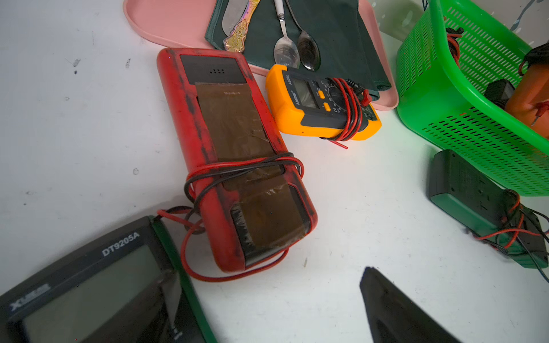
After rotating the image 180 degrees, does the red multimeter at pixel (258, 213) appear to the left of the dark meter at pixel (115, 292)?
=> yes
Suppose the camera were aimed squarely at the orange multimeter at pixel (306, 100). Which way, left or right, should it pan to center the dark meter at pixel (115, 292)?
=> left
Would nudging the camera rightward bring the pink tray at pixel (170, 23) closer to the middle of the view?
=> no
